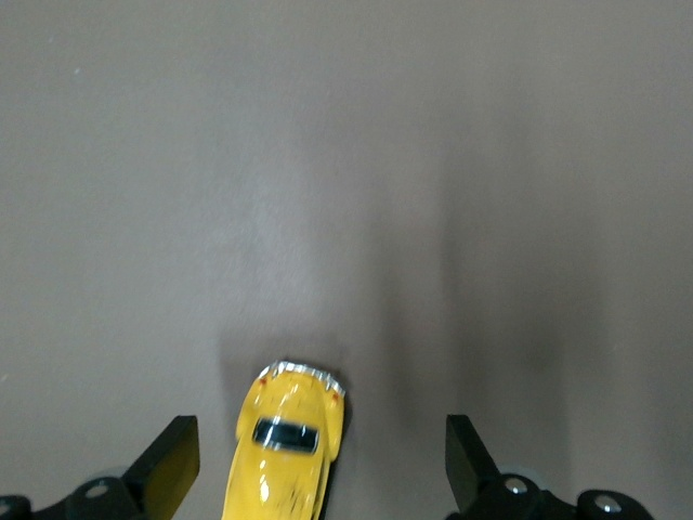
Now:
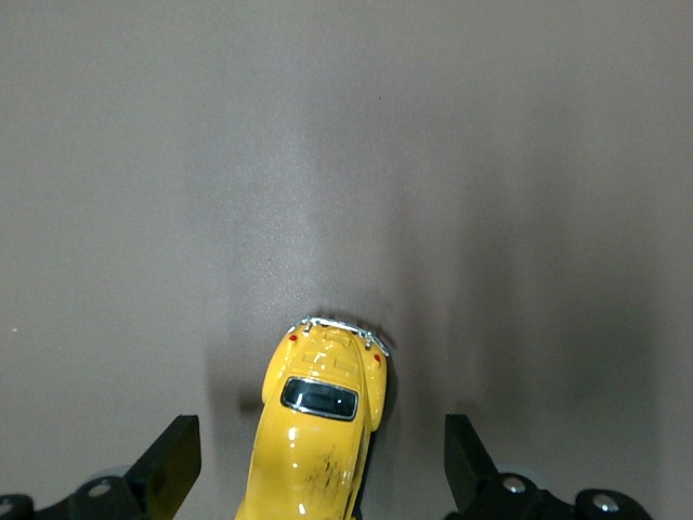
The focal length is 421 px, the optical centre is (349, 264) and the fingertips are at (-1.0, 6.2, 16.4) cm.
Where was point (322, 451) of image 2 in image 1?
[288, 481]
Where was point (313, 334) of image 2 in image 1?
[280, 379]
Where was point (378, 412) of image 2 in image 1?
[336, 443]
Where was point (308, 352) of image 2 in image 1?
[275, 395]
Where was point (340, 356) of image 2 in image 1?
[303, 398]
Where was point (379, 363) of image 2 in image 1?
[337, 402]
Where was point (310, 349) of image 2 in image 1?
[277, 393]
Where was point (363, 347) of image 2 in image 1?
[323, 389]
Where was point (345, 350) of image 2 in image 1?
[308, 392]
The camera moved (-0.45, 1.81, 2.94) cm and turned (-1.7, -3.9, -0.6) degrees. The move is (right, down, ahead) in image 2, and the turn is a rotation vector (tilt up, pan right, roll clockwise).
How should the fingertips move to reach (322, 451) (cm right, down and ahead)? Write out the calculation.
In image 1: (288, 481)
Lens distortion: small, but the shift is too small to rely on once the turn is undone
Estimated depth ≈ 13.4 cm
Right of the camera = (x − centre x) × depth / focal length = (322 − 349) × 13.4 / 421 = -0.9 cm
Down from the camera = (y − centre y) × depth / focal length = (451 − 264) × 13.4 / 421 = 6.0 cm
Offset = (right, down, depth) − fingertips = (-0.9, 6.0, 13.4) − (-1.0, 6.2, 16.4) = (0.1, -0.2, -3.0) cm
Between the fingers? maybe
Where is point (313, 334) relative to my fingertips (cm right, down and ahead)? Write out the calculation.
In image 1: (280, 379)
Lens distortion: small
With the camera's turn undone = (280, 379) rotated by (1.7, 3.9, 0.6) degrees = (308, 364)
Shift in y = 364 − 334 = 30 px
Pixels from centre = 364 − 264 = 100 px
Depth = (focal length × move down − pixels from centre × move ahead) / shift = (421 × 1.81 − 100 × 2.94) / 30 = (762.01 − 294) / 30 = 468.01 / 30 = 15.6 cm
Right of the camera = (x − centre x) × depth / focal length = (313 − 349) × 15.6 / 421 = -1.3 cm
Down from the camera = (y − centre y) × depth / focal length = (334 − 264) × 15.6 / 421 = 2.6 cm
Offset = (right, down, depth) − fingertips = (-1.3, 2.6, 15.6) − (-1.0, 6.2, 16.4) = (-0.3, -3.6, -0.8) cm
Between the fingers? no
